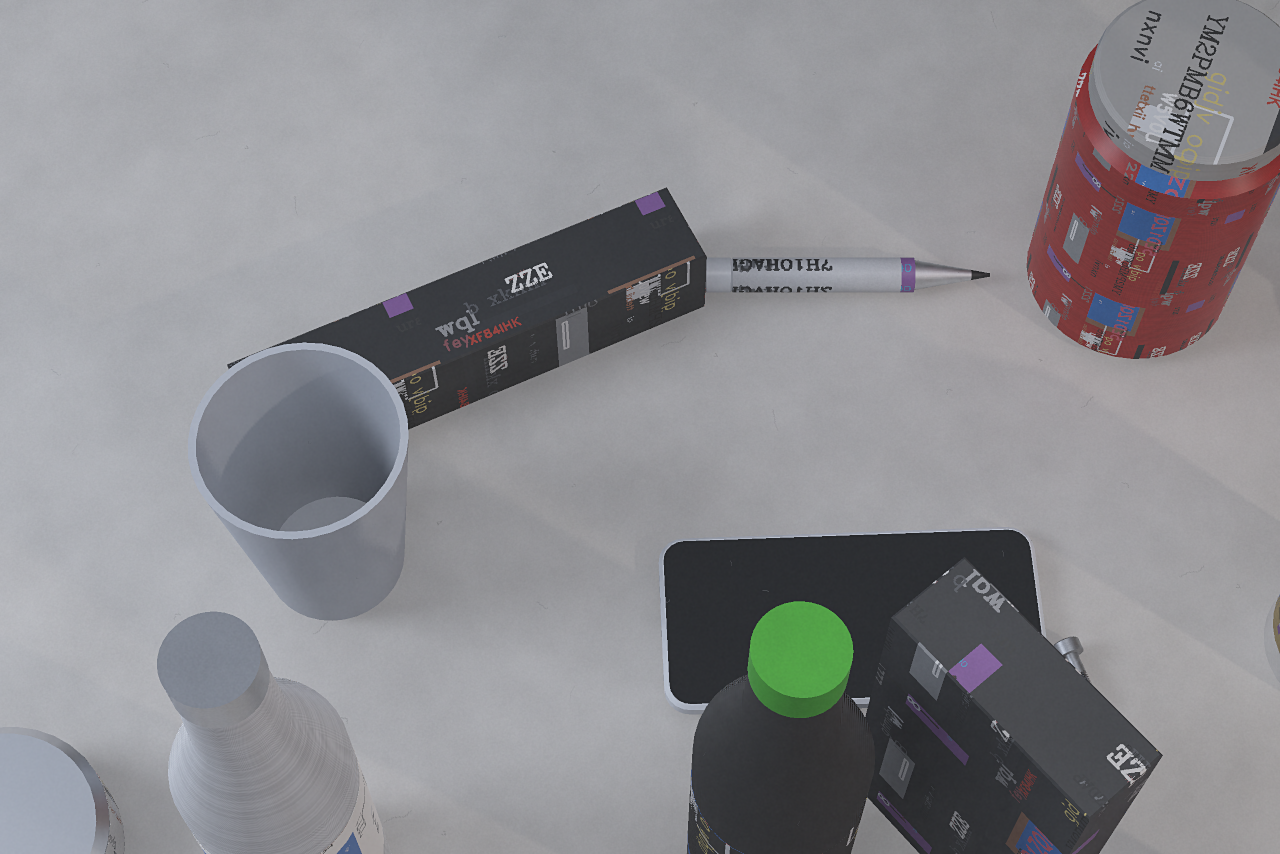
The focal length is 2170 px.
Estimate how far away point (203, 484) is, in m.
0.792
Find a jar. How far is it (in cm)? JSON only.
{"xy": [1160, 176], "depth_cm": 82.0}
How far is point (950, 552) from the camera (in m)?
0.887
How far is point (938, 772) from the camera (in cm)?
76.0
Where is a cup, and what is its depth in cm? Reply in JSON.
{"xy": [308, 473], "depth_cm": 88.6}
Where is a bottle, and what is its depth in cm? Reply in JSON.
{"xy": [783, 745], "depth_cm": 65.9}
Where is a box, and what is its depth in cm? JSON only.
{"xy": [528, 308], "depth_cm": 90.1}
